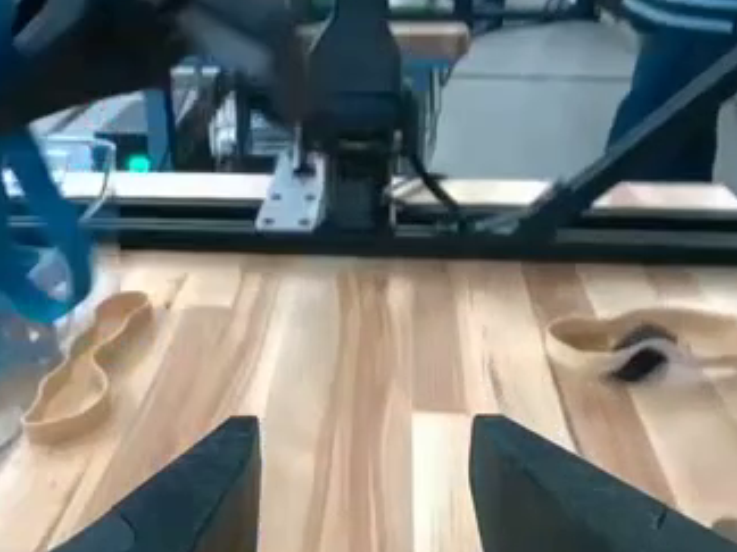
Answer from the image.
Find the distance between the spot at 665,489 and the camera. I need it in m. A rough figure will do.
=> approximately 0.38 m
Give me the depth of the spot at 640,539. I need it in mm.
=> approximately 69 mm
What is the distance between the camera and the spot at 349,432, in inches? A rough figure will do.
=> approximately 16 in
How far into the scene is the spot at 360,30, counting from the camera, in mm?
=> approximately 539 mm
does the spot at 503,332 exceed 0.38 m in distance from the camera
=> yep
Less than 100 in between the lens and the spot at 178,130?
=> yep
